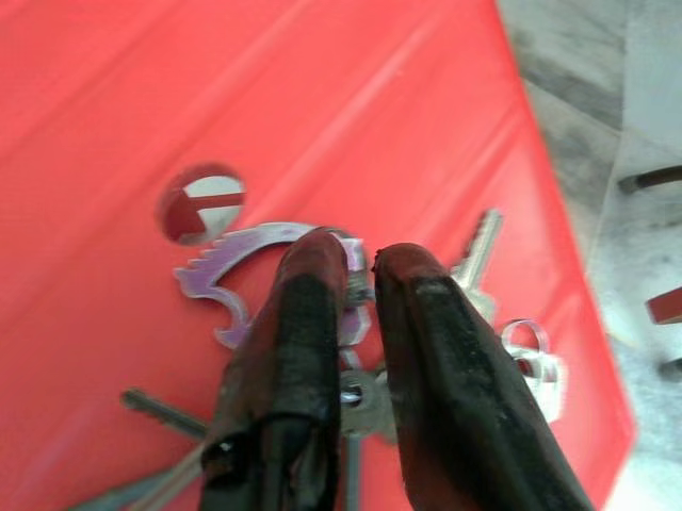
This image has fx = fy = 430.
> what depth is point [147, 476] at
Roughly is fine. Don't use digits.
Ten centimetres
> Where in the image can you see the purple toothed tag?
[218, 260]
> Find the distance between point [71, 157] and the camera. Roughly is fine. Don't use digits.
Fourteen centimetres
